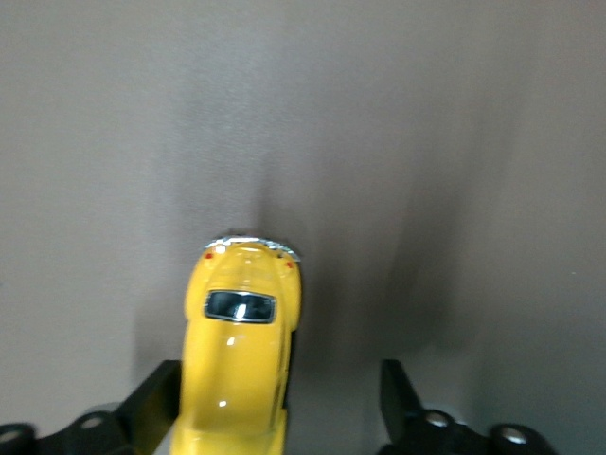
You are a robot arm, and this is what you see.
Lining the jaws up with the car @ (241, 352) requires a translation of 1.3 centimeters to the left and 2.2 centimeters up.
